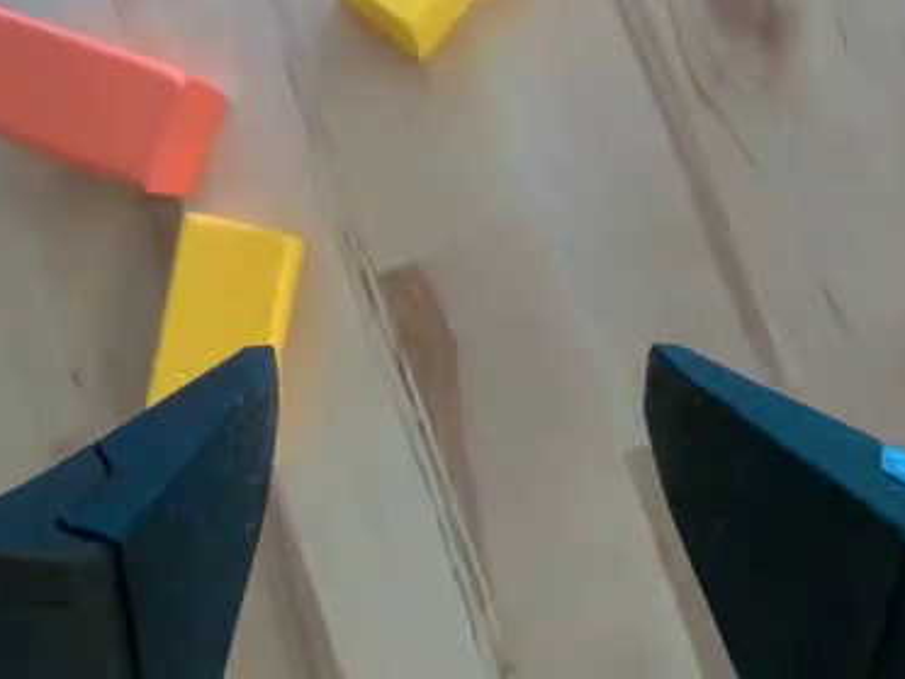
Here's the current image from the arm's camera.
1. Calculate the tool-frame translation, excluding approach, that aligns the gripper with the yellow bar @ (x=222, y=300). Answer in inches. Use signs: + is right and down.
(-2.1, 1.0)
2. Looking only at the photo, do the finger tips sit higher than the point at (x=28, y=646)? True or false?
True
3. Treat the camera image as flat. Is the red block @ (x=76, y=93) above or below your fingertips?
Above
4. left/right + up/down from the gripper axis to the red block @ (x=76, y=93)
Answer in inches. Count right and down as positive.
(-3.3, -0.9)
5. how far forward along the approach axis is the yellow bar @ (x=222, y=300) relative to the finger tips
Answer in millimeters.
81
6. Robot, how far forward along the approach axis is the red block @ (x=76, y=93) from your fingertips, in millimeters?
88
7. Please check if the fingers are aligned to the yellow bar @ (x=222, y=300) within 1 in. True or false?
False
